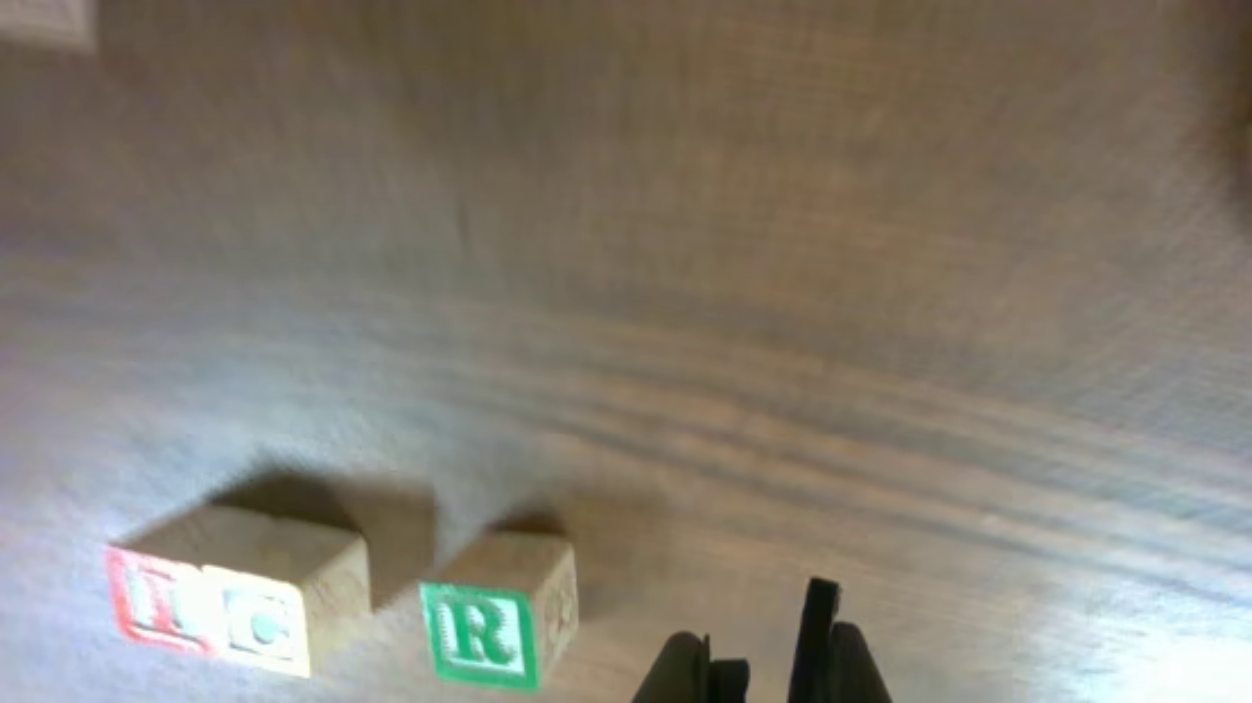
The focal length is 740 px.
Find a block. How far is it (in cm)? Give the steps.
Position in the image: (500, 600)
Opposite edges: (423, 611), (577, 611)
Size in the image = 577 - 423 = 154 px
Physical size ≈ 4.2 cm
Distance from the camera = focal length · physical size / size in the image = 740 · 4.2 / 154 = 20.2 cm
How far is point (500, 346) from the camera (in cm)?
19.6
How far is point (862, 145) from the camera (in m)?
0.165
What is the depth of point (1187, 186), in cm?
15.6
